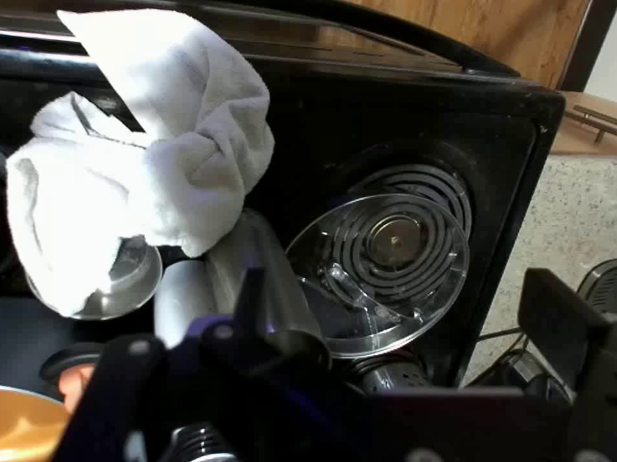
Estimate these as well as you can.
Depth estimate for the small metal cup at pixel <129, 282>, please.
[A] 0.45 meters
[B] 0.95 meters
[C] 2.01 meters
A
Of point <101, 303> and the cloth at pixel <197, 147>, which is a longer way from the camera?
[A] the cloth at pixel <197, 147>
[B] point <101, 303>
B
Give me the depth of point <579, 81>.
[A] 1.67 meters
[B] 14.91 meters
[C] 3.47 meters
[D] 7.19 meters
A
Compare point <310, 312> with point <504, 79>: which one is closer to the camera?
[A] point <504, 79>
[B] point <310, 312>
B
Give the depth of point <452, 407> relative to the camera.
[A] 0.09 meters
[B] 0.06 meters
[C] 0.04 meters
A
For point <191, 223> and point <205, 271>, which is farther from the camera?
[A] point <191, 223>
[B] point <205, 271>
B
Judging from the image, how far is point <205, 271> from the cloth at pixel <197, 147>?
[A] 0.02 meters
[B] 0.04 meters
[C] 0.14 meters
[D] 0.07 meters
C
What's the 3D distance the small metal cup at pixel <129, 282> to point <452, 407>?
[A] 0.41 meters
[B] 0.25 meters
A
